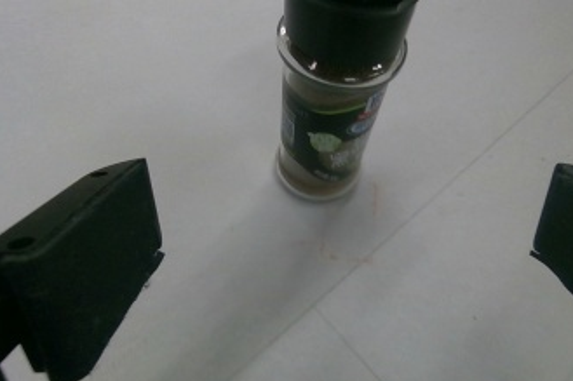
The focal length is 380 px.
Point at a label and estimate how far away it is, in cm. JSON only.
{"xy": [324, 134], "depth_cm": 13.9}
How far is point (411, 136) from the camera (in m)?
0.21
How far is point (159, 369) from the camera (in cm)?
13.7
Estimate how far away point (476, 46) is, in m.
0.25
